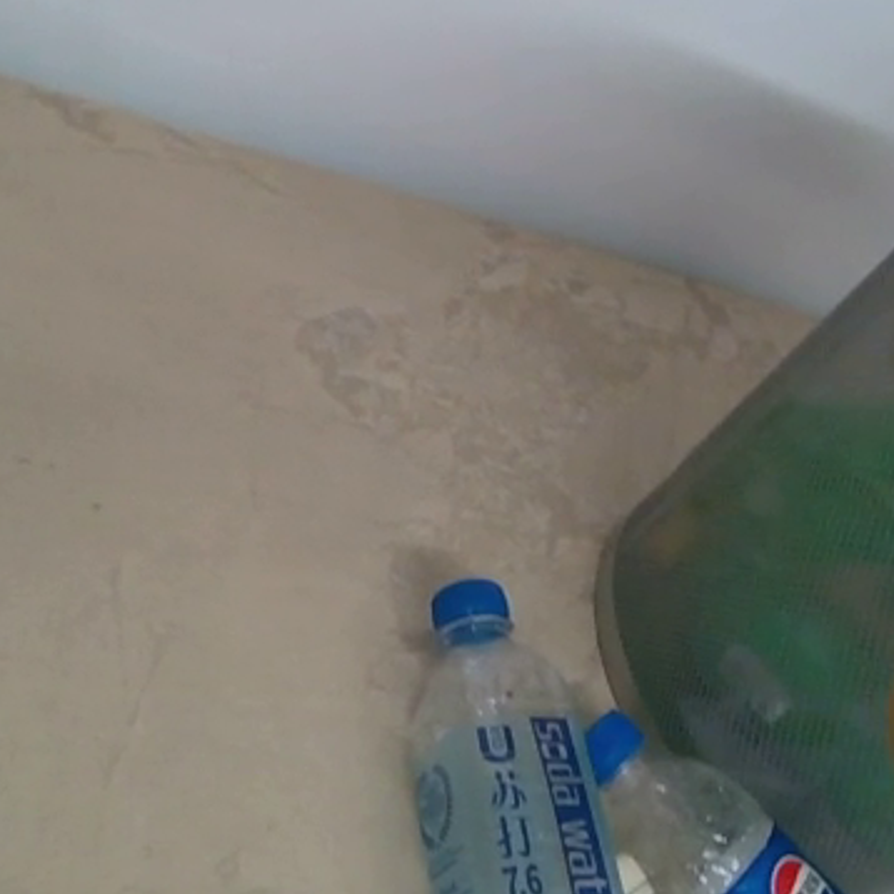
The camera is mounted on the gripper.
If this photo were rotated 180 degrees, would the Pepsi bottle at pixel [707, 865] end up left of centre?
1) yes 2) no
1)
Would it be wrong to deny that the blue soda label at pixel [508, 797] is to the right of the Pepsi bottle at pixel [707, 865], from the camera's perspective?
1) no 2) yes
1)
